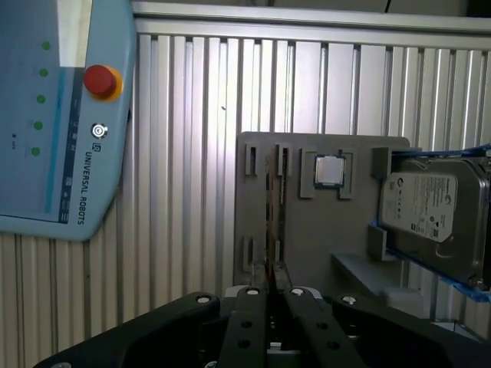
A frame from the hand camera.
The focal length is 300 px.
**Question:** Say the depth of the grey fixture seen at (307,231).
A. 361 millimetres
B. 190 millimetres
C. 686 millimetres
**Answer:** A. 361 millimetres

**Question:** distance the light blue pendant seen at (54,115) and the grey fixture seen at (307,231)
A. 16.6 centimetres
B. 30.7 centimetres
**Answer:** B. 30.7 centimetres

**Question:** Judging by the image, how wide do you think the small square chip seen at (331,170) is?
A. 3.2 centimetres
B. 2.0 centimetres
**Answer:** A. 3.2 centimetres

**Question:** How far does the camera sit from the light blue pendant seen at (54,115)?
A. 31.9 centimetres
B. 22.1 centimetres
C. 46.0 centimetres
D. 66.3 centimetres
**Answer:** A. 31.9 centimetres

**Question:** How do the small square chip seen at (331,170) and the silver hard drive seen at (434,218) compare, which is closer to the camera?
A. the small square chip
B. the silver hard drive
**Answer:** B. the silver hard drive

